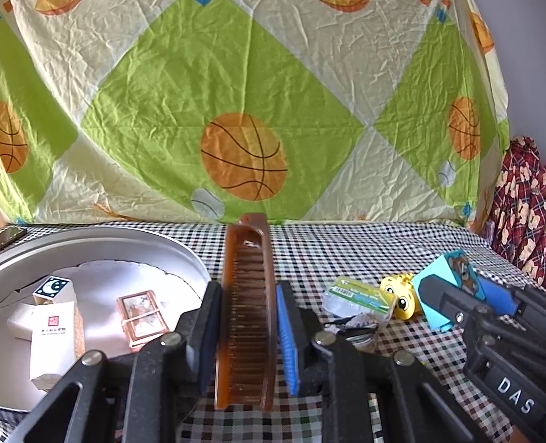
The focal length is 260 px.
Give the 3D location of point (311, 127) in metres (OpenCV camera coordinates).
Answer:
(0.071, -0.168, 0.449)

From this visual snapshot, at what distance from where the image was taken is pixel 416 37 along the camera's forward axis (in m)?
0.413

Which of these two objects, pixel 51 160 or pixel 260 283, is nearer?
pixel 260 283

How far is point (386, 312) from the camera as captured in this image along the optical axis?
24.0 cm

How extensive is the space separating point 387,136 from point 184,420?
554mm

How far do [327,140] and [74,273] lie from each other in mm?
464

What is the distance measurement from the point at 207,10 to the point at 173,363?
0.493m

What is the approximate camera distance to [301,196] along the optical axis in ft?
1.651

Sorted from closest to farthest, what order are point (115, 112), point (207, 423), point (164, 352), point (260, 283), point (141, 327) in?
1. point (164, 352)
2. point (260, 283)
3. point (207, 423)
4. point (141, 327)
5. point (115, 112)

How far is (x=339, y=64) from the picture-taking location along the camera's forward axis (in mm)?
413

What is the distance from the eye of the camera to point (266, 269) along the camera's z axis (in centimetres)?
12.2

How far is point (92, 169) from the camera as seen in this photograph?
0.403 meters

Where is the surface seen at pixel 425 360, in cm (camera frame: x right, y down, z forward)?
(15.4, 13.5, 19.9)

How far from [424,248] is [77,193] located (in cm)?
68.8

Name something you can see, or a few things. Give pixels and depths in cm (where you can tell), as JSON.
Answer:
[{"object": "green label", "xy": [358, 300], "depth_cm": 25.7}, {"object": "red patterned fabric", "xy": [543, 204]}, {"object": "counter", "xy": [341, 255], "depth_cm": 41.6}, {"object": "taller white carton", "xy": [54, 336], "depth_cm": 13.4}, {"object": "brown comb", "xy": [244, 307], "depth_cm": 11.1}]

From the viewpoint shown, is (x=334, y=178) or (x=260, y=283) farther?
(x=334, y=178)

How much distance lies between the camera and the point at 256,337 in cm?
10.5

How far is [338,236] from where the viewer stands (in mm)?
488
